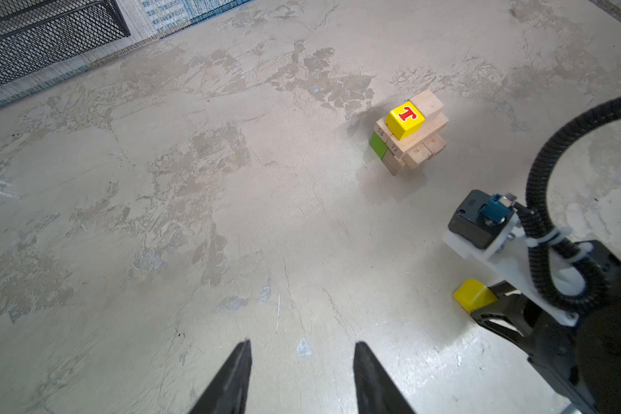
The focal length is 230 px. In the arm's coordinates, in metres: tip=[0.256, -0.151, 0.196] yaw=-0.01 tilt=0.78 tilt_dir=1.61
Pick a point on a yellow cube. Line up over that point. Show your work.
Yellow cube: at (404, 121)
Where the gripper would land: (308, 298)
Offset right in the image ≈ 0.111 m
Offset up in the image ≈ 0.177 m
Image right, in the arm's axes = (cos(yaw), sin(yaw)) = (cos(-0.01), sin(-0.01)) = (1.000, -0.010)
Image up, in the arm's axes = (-sin(yaw), cos(yaw)) = (0.010, 1.000)
Move = offset right × image right + offset up × image up = 0.111 × (1.000, -0.010) + 0.177 × (0.010, 1.000) = (0.113, 0.176) m
New position = tip + move = (0.256, -0.151) + (0.113, 0.176) = (0.369, 0.025) m
Distance to move = √(0.113² + 0.176²) = 0.209 m
Lined up before moving (within 0.02 m)? 0.209 ≥ 0.02, so no
